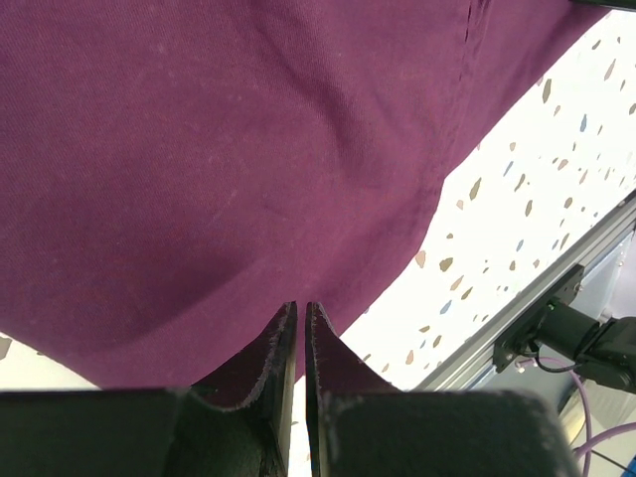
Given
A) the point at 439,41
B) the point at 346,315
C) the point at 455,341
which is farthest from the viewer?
the point at 455,341

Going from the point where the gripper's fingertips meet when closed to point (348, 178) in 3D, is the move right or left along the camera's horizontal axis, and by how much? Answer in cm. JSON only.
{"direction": "right", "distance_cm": 2.0}

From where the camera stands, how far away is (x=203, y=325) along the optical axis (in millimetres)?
169

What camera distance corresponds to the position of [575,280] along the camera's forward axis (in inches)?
22.32

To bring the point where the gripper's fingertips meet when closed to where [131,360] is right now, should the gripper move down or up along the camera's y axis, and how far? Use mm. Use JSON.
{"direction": "down", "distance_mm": 24}

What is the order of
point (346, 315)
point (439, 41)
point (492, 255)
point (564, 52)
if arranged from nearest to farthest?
point (439, 41), point (346, 315), point (564, 52), point (492, 255)

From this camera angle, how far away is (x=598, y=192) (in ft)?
1.66

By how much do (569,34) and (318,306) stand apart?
0.965 ft

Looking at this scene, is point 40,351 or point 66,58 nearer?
point 66,58

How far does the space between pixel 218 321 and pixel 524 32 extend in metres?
0.26

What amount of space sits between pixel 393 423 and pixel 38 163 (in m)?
0.13

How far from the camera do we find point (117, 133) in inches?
4.82

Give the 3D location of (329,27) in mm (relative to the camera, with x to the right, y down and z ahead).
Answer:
(2, -81, 146)

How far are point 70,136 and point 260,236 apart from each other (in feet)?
0.26

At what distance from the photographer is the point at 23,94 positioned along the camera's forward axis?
10.9 centimetres

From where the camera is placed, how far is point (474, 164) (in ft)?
1.00

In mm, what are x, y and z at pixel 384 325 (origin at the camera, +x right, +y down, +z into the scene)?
(50, 70, 323)

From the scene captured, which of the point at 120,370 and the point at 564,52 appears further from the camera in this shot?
the point at 564,52

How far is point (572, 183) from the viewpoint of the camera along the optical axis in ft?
1.45

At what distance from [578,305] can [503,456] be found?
2.498 ft

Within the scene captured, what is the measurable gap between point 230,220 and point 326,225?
0.05 m

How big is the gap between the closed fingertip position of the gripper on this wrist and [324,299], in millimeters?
59

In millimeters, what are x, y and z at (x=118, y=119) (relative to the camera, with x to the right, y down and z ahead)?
(-65, -39, 122)

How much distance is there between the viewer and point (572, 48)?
32.3 centimetres

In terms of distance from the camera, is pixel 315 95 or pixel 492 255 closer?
pixel 315 95

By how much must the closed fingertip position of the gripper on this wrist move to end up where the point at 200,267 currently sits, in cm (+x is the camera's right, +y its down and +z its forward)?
(-4.2, -1.4, 1.0)

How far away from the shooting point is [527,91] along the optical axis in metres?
0.29
